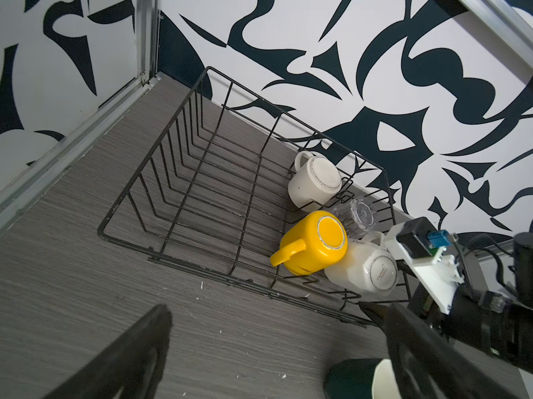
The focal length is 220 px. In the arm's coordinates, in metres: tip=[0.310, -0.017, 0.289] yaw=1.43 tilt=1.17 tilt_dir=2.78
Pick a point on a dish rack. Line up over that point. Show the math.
Dish rack: pixel (204, 211)
Going straight down, the gripper lands at: (180, 353)
Offset right in the image ≈ -0.007 m (measured in the arm's xy plane; from this camera angle, the point appears right of the landing spot)
Offset up in the image ≈ 0.194 m
Image right, in the arm's axes = (cos(yaw), sin(yaw)) = (cos(1.43), sin(1.43)) = (0.140, 0.990)
Image up, in the arm's axes = (-sin(yaw), cos(yaw)) = (-0.990, 0.140)
Move = offset right × image right + offset up × image up = -0.007 × (0.140, 0.990) + 0.194 × (-0.990, 0.140) = (-0.193, 0.020) m
Target = tip + move = (0.310, -0.017) + (-0.193, 0.020) = (0.117, 0.003) m
Distance to move = √((-0.193)² + 0.020²) = 0.194 m
Lined up before the move (within 0.02 m)? 0.194 ≥ 0.02, so no
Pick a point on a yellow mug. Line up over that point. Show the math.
Yellow mug: pixel (313, 245)
Going straight down, the gripper lands at: (180, 353)
Offset right in the image ≈ 0.136 m
Offset up in the image ≈ 0.117 m
Image right, in the arm's axes = (cos(yaw), sin(yaw)) = (cos(1.43), sin(1.43)) = (0.140, 0.990)
Image up, in the arm's axes = (-sin(yaw), cos(yaw)) = (-0.990, 0.140)
Move = offset right × image right + offset up × image up = 0.136 × (0.140, 0.990) + 0.117 × (-0.990, 0.140) = (-0.097, 0.151) m
Target = tip + move = (0.310, -0.017) + (-0.097, 0.151) = (0.213, 0.134) m
Distance to move = √((-0.097)² + 0.151²) = 0.179 m
Lined up before the move (within 0.02 m)? 0.179 ≥ 0.02, so no
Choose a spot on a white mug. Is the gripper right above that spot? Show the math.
White mug: pixel (315, 182)
Going straight down, the gripper lands at: (180, 353)
Offset right in the image ≈ 0.165 m
Offset up in the image ≈ 0.247 m
Image right, in the arm's axes = (cos(yaw), sin(yaw)) = (cos(1.43), sin(1.43)) = (0.140, 0.990)
Image up, in the arm's axes = (-sin(yaw), cos(yaw)) = (-0.990, 0.140)
Move = offset right × image right + offset up × image up = 0.165 × (0.140, 0.990) + 0.247 × (-0.990, 0.140) = (-0.221, 0.198) m
Target = tip + move = (0.310, -0.017) + (-0.221, 0.198) = (0.089, 0.181) m
Distance to move = √((-0.221)² + 0.198²) = 0.297 m
Lined up (within 0.02 m)? 0.297 ≥ 0.02, so no
